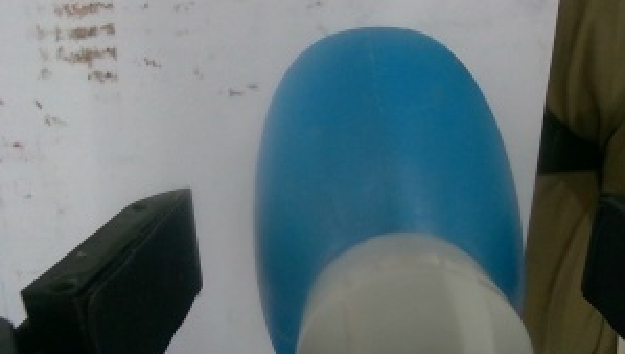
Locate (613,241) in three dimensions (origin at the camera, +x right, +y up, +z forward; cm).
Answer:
(5.9, -1.3, 8.3)

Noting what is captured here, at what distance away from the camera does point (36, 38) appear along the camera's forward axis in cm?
24.1

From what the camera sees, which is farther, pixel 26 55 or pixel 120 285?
pixel 26 55

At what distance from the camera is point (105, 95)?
24.5cm

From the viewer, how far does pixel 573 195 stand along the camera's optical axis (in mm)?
385

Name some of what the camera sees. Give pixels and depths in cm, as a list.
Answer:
- blue bottle [387, 160]: 7.3 cm

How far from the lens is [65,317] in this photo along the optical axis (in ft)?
0.205

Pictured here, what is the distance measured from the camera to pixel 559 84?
352 millimetres

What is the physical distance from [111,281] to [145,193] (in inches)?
7.76

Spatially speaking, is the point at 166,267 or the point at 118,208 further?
the point at 118,208

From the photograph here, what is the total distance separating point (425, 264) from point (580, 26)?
0.335 m

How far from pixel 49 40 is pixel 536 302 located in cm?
40.1

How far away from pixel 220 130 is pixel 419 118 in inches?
7.08

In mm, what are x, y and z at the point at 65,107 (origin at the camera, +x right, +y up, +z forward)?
(-129, 36, 248)

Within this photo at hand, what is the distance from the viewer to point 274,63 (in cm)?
23.7

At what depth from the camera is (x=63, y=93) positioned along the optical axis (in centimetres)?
24.6

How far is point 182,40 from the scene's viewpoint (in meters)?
0.237

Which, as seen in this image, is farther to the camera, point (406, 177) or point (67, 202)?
point (67, 202)
